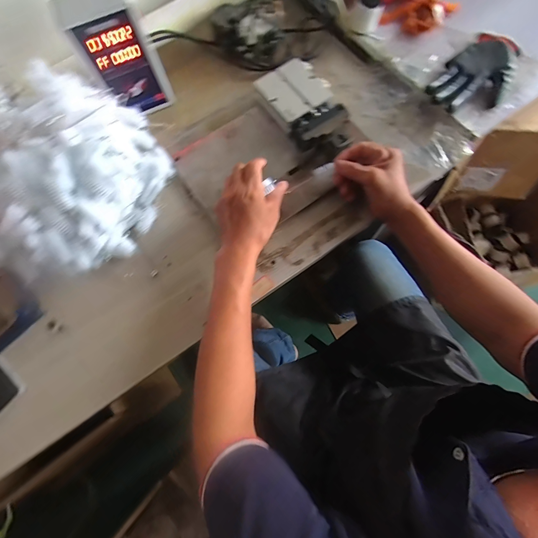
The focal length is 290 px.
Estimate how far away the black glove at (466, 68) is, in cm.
50.9
